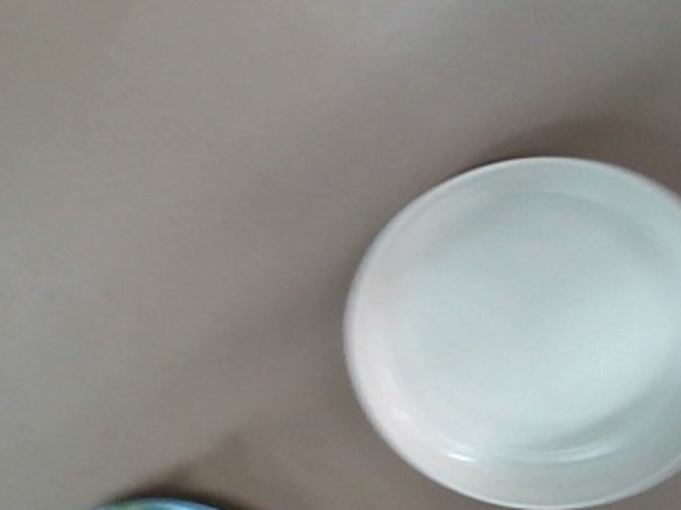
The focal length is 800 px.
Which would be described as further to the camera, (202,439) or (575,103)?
(202,439)

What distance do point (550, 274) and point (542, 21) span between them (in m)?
0.127

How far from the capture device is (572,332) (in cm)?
41.9

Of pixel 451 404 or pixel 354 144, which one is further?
pixel 451 404

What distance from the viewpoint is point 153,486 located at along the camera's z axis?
516mm

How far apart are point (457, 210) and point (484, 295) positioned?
0.050 m

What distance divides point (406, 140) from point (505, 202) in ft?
0.194

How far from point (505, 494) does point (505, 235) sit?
0.149 meters

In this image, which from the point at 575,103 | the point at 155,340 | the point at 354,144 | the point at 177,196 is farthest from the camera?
the point at 155,340

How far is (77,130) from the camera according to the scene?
1.458ft

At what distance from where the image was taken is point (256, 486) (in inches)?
19.70

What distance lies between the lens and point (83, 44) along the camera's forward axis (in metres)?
0.427

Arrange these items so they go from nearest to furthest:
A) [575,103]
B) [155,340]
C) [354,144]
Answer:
1. [575,103]
2. [354,144]
3. [155,340]

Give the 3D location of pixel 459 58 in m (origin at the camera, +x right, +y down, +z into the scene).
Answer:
(0.059, -0.096, 0.389)

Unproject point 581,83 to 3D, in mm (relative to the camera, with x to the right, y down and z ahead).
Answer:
(116, -83, 380)

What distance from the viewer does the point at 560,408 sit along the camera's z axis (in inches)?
17.15

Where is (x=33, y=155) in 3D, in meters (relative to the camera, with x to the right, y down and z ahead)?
(-0.172, -0.056, 0.455)

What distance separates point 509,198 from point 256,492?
248mm

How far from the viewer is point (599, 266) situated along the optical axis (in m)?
0.403

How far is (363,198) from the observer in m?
0.422

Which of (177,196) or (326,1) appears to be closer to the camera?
(326,1)

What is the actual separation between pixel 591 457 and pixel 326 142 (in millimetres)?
226

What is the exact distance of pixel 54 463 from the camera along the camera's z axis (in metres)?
0.528
